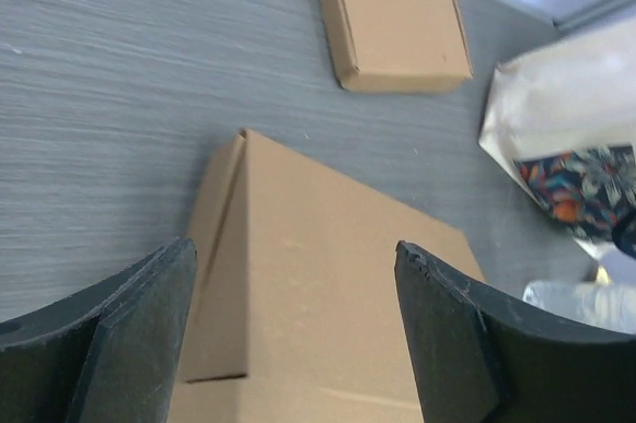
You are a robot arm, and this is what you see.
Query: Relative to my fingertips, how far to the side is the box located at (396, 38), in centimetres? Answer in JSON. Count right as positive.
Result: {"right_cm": 10.7}
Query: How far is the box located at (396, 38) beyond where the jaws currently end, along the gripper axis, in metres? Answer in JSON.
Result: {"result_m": 0.345}
